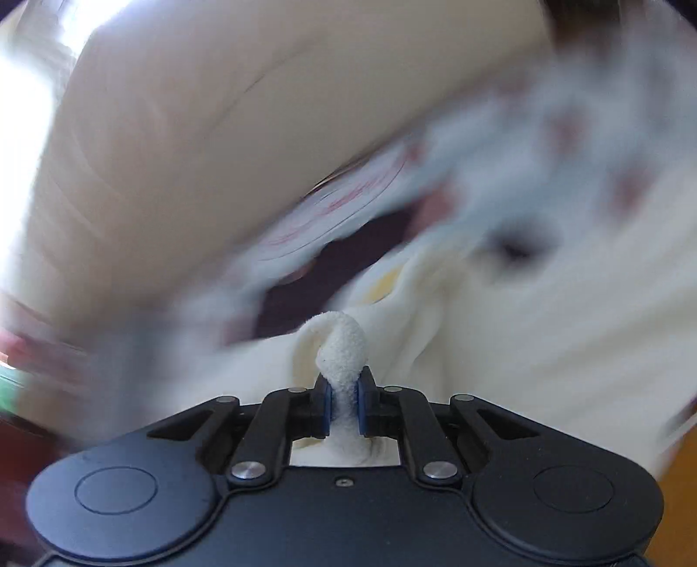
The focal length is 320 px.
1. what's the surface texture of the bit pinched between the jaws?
It looks soft and fuzzy, like fleece or terry cloth.
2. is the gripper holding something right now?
Yes, it is.
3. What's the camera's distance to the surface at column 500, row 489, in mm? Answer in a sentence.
The surface at column 500, row 489 sits 48 millimeters from the camera.
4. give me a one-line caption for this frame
A black gripper pinches a fold of cream fabric in front of a blurry patterned cloth.
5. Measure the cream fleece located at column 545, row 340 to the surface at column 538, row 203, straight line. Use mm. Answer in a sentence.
A string stretched from the cream fleece located at column 545, row 340 to the surface at column 538, row 203 would measure 153 millimeters.
